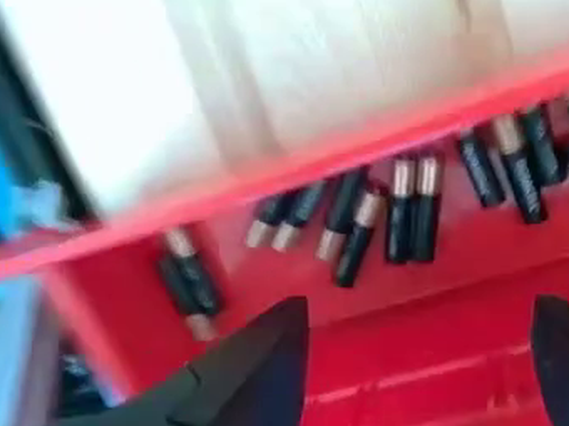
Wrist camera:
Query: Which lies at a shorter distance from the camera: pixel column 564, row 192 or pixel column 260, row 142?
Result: pixel column 564, row 192
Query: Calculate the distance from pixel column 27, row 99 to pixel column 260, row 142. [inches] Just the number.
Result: 3.9
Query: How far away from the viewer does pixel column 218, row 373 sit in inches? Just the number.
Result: 2.9
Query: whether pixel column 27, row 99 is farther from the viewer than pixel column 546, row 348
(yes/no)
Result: Yes.
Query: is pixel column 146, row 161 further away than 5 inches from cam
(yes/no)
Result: Yes.
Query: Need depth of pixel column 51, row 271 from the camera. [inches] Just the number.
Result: 7.8
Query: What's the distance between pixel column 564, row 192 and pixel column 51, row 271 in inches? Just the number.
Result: 7.1
